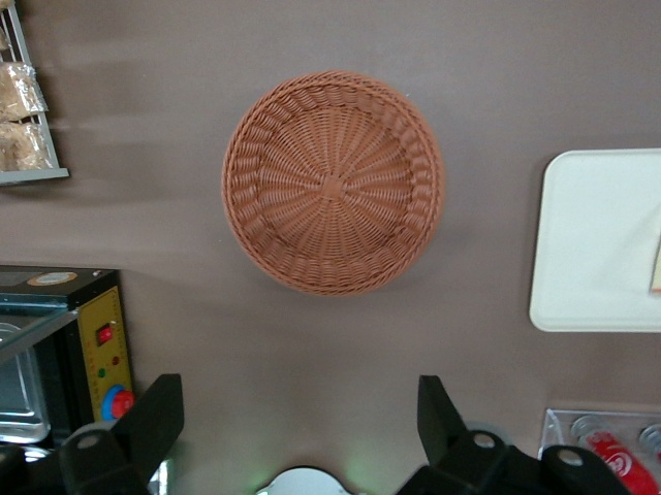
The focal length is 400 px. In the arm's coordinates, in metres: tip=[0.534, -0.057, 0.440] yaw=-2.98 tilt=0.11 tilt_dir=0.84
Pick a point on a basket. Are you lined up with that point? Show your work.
Basket: at (334, 174)
Spot straight below the gripper: (348, 219)
Gap right in the picture ≈ -0.021 m
Gap up in the picture ≈ 0.064 m
Picture right, in the arm's axes = (cos(yaw), sin(yaw)) = (cos(-2.98), sin(-2.98)) = (-0.987, -0.161)
Picture up, in the arm's axes = (-sin(yaw), cos(yaw)) = (0.161, -0.987)
Move = gap right × picture right + gap up × picture up = -0.021 × (-0.987, -0.161) + 0.064 × (0.161, -0.987) = (0.031, -0.060) m
Target = tip + move = (0.534, -0.057) + (0.031, -0.060) = (0.565, -0.117) m
Length of the move = √(0.031² + (-0.060)²) = 0.068 m
Lined up (within 0.02 m)? 0.068 ≥ 0.02, so no
